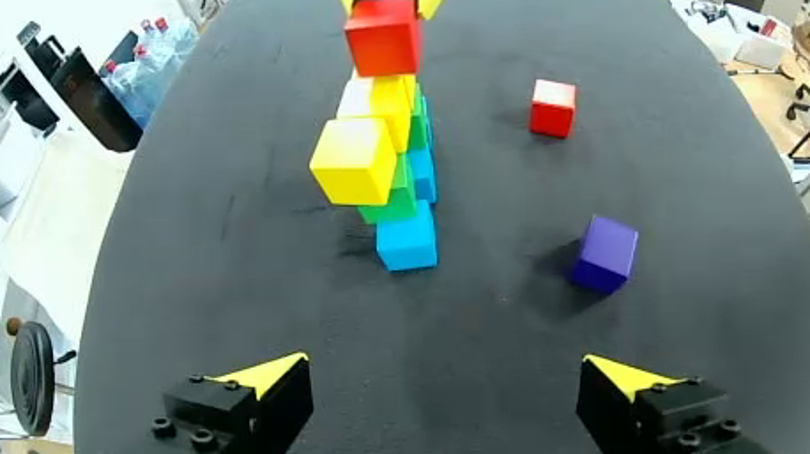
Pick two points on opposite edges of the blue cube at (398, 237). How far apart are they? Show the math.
True span ≈ 3.1 cm
Edge pixels: (378, 240), (434, 233)
Apparent span = √((434 - 378)² + (240 - 233)²) = 56 px
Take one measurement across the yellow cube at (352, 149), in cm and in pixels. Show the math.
True span ≈ 4.0 cm
Edge pixels: (352, 119), (352, 204)
Apparent span = 204 - 119 = 85 px
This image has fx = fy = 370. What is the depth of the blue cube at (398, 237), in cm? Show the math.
Depth = focal length × true span / apparent span = 370 × 3.1 / 56 = 20.5 cm
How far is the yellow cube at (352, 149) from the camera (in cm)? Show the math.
Depth = focal length × true span / apparent span = 370 × 4.0 / 85 = 17.4 cm
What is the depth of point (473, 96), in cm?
29.7
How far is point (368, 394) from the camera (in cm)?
19.2
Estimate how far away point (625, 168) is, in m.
0.249
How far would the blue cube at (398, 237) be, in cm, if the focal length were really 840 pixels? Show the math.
Depth = focal length × true span / apparent span = 840 × 3.1 / 56 = 46.5 cm
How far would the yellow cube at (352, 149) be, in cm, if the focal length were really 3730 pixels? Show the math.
Depth = focal length × true span / apparent span = 3730 × 4.0 / 85 = 175.5 cm
